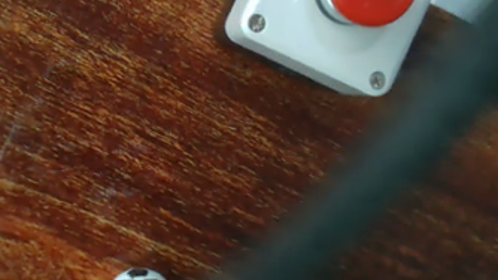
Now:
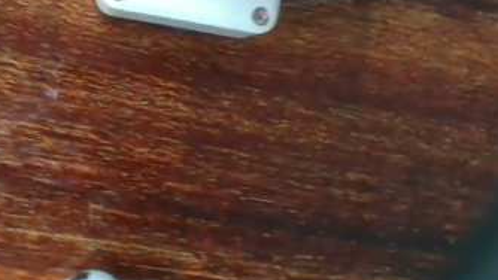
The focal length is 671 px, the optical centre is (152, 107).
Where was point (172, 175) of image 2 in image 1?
[240, 202]
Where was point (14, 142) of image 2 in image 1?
[107, 132]
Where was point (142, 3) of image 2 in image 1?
[274, 40]
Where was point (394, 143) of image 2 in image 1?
[450, 229]
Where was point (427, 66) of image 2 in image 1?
out of view
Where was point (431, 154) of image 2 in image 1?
[481, 248]
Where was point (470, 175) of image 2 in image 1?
out of view
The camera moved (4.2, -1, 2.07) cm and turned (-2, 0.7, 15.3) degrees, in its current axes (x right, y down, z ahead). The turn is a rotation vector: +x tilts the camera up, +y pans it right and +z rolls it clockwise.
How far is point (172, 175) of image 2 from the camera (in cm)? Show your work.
Same point in image 1: (240, 202)
Lens distortion: small
With the camera's turn undone = (240, 202) rotated by (2, -0.7, -15.3) degrees = (250, 153)
Shift in x = 250 − 172 = 78 px
Pixels from centre = 250 − 152 = 98 px
Depth = (focal length × move right − pixels from centre × move ahead) ÷ shift = (671 × 4.2 − 98 × 2.07) ÷ 78 = (2818.2 − 202.86) ÷ 78 = 2615.34 ÷ 78 = 33.5 cm
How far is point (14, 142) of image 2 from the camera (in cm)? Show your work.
Same point in image 1: (107, 132)
Lens distortion: small
With the camera's turn undone = (107, 132) rotated by (2, -0.7, -15.3) degrees = (104, 121)
Shift in x = 104 − 14 = 90 px
Pixels from centre = 104 − 152 = -48 px
Depth = (focal length × move right − pixels from centre × move ahead) ÷ shift = (671 × 4.2 − (-48) × 2.07) ÷ 90 = (2818.2 − (-99.36)) ÷ 90 = 2917.56 ÷ 90 = 32.4 cm
